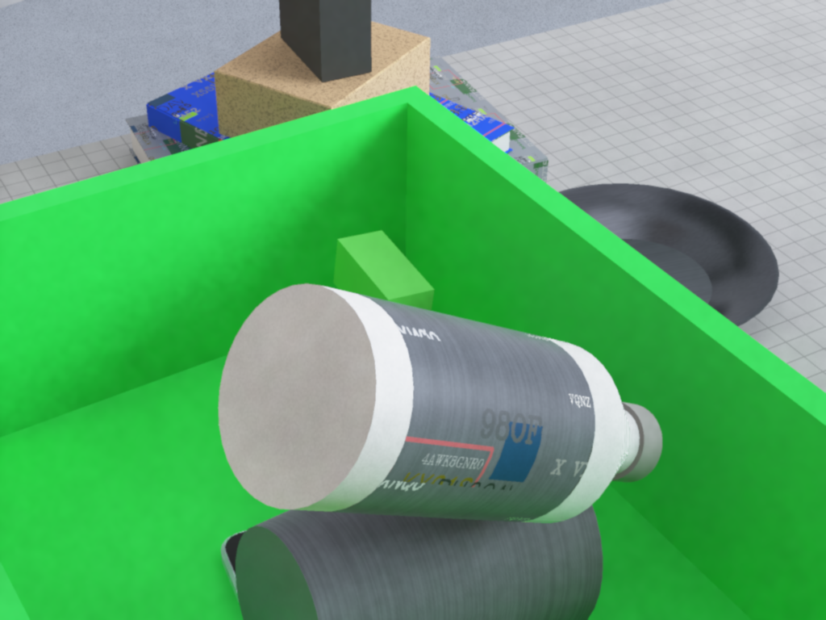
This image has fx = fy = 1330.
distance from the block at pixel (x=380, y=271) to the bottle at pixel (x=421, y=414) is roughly 9.1 inches
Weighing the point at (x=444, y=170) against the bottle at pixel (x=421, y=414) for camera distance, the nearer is the bottle at pixel (x=421, y=414).
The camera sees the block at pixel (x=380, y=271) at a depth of 23.4 inches.
